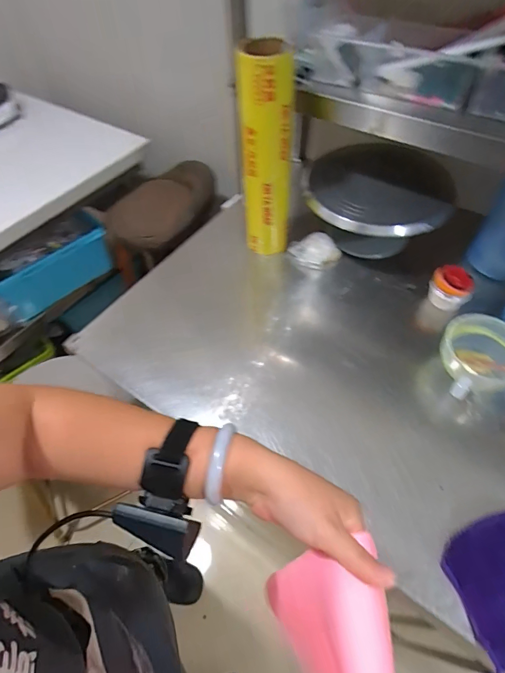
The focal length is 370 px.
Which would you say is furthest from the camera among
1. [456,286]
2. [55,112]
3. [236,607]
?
[55,112]

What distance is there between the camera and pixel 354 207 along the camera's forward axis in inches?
28.60

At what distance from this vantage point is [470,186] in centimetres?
75.2

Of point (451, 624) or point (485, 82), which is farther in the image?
point (485, 82)

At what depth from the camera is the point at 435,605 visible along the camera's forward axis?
0.460 meters

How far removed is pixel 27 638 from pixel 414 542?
45.3cm

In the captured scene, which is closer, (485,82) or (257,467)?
(257,467)

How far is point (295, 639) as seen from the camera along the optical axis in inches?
14.50

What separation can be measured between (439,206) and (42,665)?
0.807 meters

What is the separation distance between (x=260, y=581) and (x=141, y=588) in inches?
28.16

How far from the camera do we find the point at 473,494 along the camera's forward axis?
0.530 metres

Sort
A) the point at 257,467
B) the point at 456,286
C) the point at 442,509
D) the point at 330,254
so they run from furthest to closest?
the point at 330,254 → the point at 456,286 → the point at 442,509 → the point at 257,467

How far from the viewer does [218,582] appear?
1.160 meters

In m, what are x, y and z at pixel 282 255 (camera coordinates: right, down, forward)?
(0.068, -0.183, 0.844)

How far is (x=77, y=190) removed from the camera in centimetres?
112.0

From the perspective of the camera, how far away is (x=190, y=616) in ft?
3.665

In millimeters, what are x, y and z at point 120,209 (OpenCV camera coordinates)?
(-460, -441, 1302)

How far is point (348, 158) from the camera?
2.695 ft

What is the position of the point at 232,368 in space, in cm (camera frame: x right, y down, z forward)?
(-3.7, 5.9, 67.9)

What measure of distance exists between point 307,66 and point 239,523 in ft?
4.106

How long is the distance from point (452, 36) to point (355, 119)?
0.749 ft

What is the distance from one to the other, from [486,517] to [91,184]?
1.235m

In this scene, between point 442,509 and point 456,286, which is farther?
point 456,286
